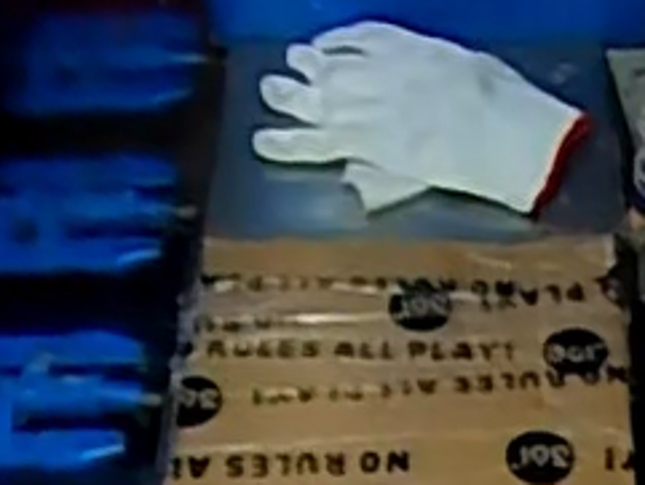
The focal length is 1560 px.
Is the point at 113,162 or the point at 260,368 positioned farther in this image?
the point at 113,162

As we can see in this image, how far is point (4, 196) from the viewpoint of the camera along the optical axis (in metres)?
1.021

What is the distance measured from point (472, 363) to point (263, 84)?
0.255 m

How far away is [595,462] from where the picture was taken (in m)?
0.776

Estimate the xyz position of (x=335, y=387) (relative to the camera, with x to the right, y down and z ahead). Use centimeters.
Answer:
(0.7, 7.6, 82.4)

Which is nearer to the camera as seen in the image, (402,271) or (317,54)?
(402,271)

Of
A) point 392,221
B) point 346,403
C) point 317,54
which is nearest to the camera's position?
point 346,403

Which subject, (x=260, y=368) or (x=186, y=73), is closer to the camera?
(x=260, y=368)

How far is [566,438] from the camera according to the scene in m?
0.785

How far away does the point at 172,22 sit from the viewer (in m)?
1.099

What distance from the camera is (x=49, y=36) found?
44.25 inches

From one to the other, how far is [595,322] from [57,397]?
0.299 m

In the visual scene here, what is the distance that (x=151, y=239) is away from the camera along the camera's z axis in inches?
38.57

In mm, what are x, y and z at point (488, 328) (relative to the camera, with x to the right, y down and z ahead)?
(90, 46, 846)

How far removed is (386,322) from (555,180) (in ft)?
0.474

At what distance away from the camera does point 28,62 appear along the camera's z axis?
1.100 meters

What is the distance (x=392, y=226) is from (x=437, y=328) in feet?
0.251

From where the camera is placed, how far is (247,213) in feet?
3.046

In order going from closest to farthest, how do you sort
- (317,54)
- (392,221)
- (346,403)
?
(346,403) → (392,221) → (317,54)

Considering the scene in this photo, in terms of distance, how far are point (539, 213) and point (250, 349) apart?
7.46 inches

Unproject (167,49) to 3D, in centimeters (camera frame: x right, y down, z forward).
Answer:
(-10.5, -13.1, 109.3)

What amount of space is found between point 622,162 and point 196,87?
0.939 ft

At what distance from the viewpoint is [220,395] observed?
82.6 cm
